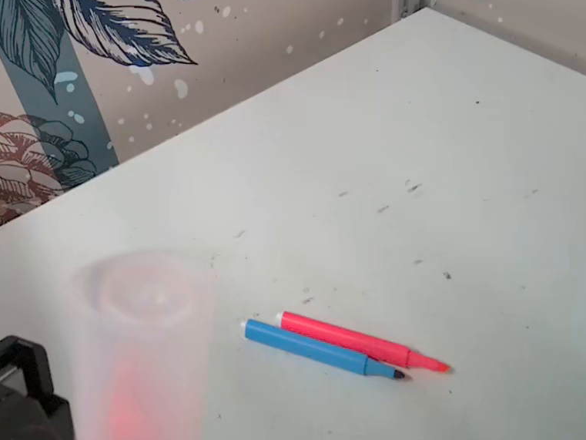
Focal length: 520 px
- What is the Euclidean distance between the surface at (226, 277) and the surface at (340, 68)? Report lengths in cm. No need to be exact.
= 32
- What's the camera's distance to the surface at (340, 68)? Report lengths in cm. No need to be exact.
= 69
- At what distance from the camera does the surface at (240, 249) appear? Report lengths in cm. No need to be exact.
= 51
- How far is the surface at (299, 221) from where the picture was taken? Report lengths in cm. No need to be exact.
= 53
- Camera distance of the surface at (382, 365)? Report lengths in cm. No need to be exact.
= 42
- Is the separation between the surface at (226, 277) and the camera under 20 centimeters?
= No
